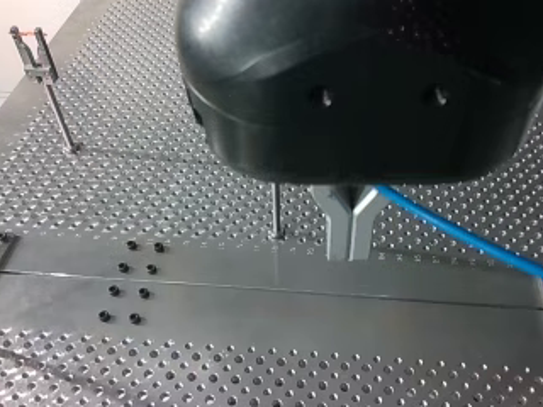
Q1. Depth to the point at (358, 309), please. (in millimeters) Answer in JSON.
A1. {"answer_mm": 518}

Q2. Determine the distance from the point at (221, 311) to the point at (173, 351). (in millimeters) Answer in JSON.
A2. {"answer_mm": 60}

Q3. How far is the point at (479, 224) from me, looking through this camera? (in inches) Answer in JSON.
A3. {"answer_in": 23.2}

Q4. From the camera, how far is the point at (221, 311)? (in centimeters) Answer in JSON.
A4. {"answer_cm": 52.4}

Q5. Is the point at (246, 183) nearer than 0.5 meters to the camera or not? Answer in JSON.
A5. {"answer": false}

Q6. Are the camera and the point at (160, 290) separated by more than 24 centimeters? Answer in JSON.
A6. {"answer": true}

